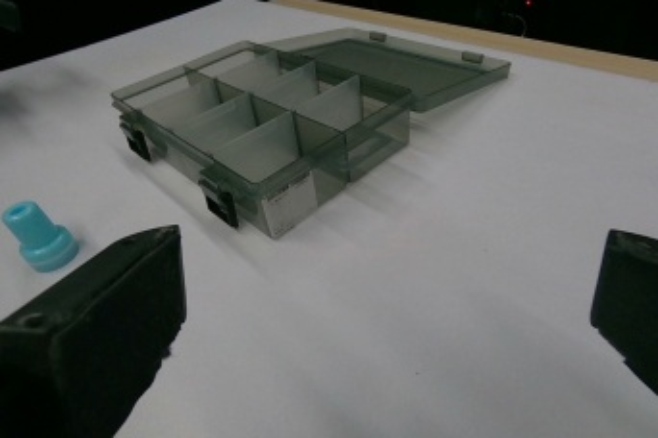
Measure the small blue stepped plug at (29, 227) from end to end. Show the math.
Real size ≈ 4.2 cm
Endpoints: (9, 207), (66, 264)
Apparent size = √((66 − 9)² + (264 − 207)²) = 81 px
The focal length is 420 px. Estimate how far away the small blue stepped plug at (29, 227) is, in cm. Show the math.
Distance from the camera = focal length × real size / apparent size = 420 × 4.2 / 81 = 21.8 cm
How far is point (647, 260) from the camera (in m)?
0.072
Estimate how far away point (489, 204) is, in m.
0.242
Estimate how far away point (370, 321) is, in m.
0.192
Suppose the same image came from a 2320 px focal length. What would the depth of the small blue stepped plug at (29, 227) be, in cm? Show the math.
Distance from the camera = focal length × real size / apparent size = 2320 × 4.2 / 81 = 120.3 cm
